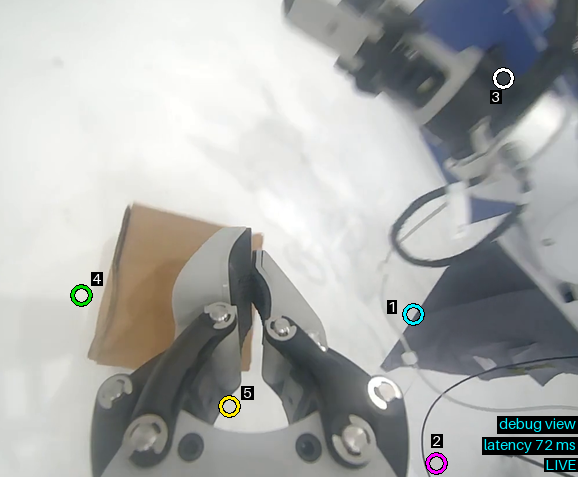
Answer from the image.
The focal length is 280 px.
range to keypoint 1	38.1 cm
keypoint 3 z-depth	18.0 cm
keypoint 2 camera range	125.9 cm
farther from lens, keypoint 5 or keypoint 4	keypoint 5
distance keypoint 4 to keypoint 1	37.7 cm
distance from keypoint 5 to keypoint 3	29.7 cm
